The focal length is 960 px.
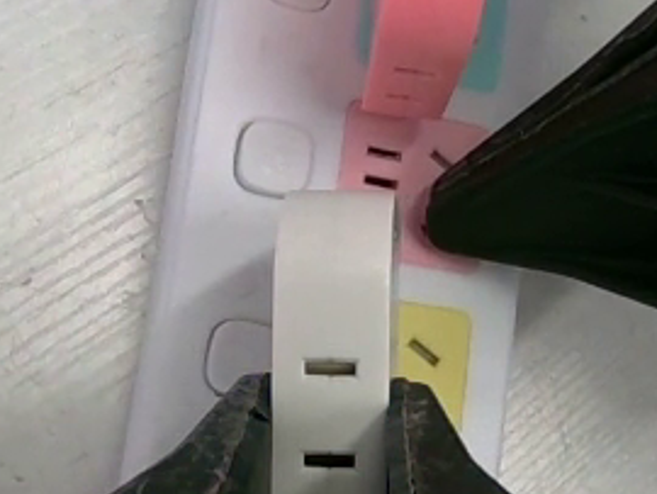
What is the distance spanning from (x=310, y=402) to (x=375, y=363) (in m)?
0.010

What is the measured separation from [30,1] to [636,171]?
14.0 cm

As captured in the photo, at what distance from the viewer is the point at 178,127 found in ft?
0.711

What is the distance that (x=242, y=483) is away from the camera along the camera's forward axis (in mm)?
100

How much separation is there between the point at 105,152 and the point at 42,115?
16 millimetres

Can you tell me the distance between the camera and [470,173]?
0.637 feet

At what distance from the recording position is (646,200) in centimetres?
17.7

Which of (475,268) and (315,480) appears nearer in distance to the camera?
(315,480)

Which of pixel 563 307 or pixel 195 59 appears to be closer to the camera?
pixel 195 59

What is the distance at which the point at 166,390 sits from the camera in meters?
0.207

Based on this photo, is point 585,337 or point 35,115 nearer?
point 35,115

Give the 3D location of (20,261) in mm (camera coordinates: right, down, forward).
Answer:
(-68, 3, 214)

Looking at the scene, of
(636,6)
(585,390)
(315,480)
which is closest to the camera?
(315,480)

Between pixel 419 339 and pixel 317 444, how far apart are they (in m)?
0.079

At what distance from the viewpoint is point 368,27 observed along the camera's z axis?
21.9 cm

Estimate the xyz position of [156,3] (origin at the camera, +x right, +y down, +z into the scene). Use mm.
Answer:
(-40, -57, 231)

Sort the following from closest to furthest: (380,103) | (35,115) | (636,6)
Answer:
(380,103) → (35,115) → (636,6)

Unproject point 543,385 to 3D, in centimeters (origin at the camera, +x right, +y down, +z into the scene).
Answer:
(5.5, 3.6, 24.1)

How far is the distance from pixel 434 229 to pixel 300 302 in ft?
0.253

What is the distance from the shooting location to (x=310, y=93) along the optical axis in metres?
0.215

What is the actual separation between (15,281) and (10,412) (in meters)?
0.029

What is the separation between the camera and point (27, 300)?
0.699 feet

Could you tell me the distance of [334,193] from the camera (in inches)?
5.60
